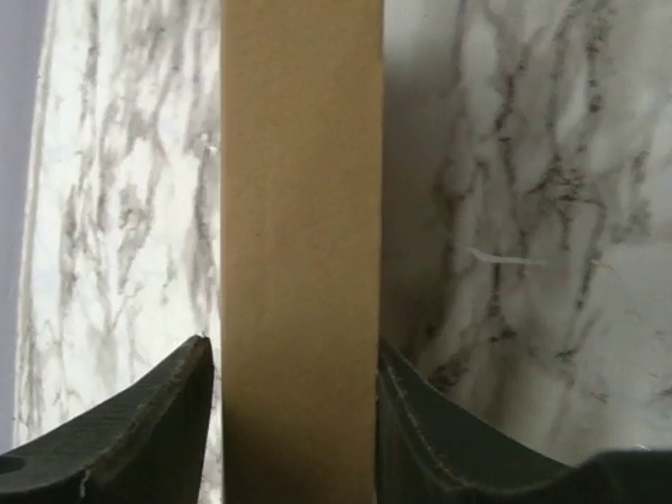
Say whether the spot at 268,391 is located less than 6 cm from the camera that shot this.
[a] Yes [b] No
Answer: b
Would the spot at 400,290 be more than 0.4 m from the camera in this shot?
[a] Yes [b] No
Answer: b
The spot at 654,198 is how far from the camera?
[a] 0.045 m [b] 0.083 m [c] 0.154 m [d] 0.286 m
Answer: c
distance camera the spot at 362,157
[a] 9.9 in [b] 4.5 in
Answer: b
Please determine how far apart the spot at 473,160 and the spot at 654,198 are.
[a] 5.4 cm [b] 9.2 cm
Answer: a
